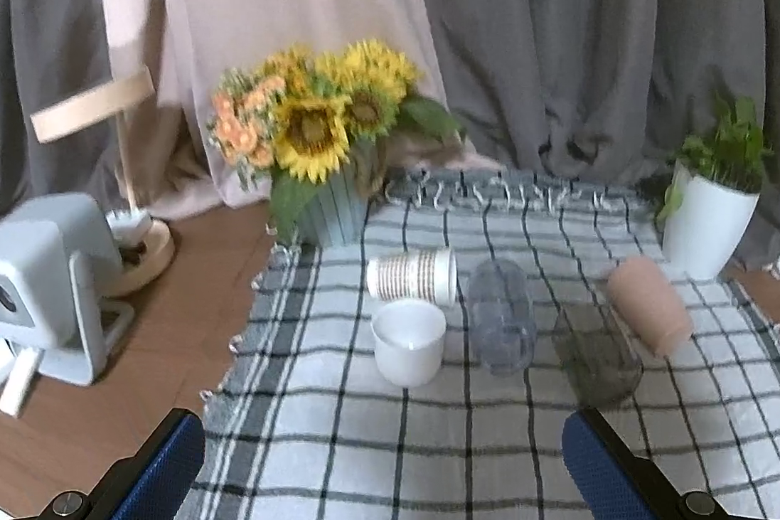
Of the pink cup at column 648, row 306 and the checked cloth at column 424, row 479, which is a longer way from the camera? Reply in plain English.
For the pink cup at column 648, row 306 versus the checked cloth at column 424, row 479, the deeper object is the pink cup.

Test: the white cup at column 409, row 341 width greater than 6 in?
No.

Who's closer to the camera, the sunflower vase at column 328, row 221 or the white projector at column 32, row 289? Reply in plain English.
In the comparison between the sunflower vase at column 328, row 221 and the white projector at column 32, row 289, the closer to the camera is the white projector.

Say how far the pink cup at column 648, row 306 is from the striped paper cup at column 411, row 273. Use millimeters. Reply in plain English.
The real-world distance between the pink cup at column 648, row 306 and the striped paper cup at column 411, row 273 is approximately 269 mm.

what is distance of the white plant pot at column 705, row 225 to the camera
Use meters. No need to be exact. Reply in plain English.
The camera sees the white plant pot at column 705, row 225 at a depth of 0.47 m.

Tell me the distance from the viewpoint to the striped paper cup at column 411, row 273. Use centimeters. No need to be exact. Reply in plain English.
Seen from the camera, the striped paper cup at column 411, row 273 lies at a depth of 47 cm.

